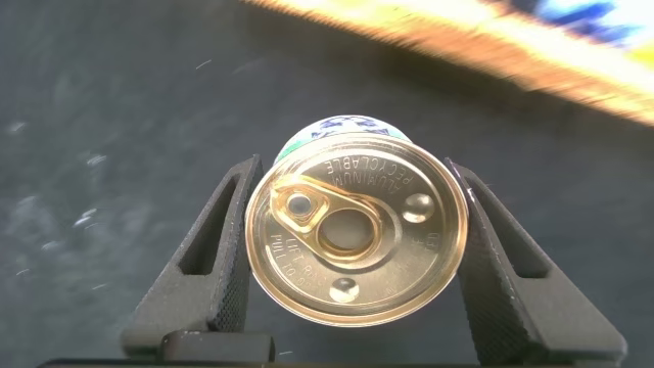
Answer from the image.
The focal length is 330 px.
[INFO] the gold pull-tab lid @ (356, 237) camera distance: 4 in.
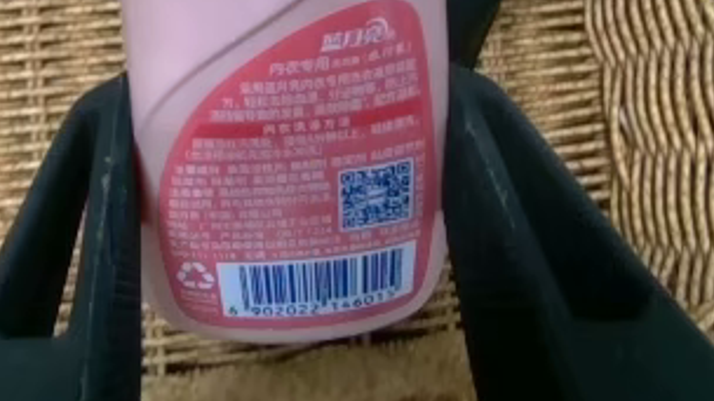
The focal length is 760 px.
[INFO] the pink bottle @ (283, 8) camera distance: 4 in.
